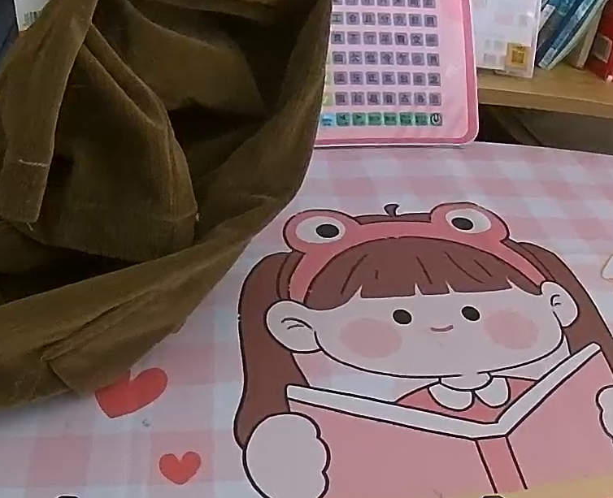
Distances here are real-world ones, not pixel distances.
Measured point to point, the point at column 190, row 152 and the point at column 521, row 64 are 35.6 centimetres apart.
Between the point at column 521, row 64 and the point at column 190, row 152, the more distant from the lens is the point at column 521, row 64.
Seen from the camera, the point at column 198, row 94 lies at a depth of 24.0 centimetres.
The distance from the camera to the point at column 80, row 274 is 24.1 centimetres.
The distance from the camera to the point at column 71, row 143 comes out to 21.5 centimetres.
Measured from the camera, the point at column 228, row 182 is 24.0 centimetres away.
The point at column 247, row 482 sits 21.5 centimetres from the camera.
